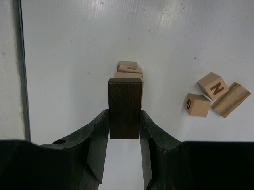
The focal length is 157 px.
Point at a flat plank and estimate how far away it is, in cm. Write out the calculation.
Pixel: (231, 99)
Endpoints: (217, 112), (243, 87)
Span in the image = √((243 - 217)² + (112 - 87)²) = 36 px
True span ≈ 5.9 cm
Distance = focal length × true span / span in the image = 157 × 5.9 / 36 = 25.7 cm
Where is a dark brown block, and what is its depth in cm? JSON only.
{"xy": [125, 107], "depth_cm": 14.6}
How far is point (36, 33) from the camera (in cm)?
24.5
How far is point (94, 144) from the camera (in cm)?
7.9
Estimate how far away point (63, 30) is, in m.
0.243
